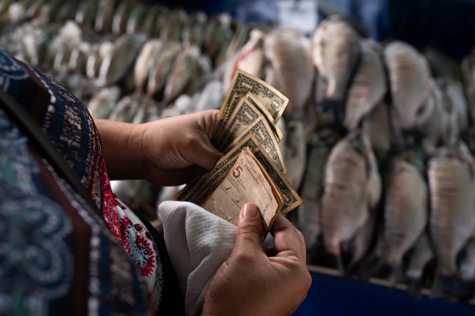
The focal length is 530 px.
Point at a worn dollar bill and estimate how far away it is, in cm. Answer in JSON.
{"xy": [218, 169], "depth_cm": 55.9}
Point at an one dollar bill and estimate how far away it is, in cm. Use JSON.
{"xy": [240, 91], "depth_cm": 57.2}
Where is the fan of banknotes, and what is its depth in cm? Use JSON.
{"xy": [246, 156], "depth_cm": 50.1}
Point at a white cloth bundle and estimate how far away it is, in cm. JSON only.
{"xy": [195, 248], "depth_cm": 46.7}
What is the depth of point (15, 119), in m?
0.372
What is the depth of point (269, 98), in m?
0.543
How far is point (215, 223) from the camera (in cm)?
47.4
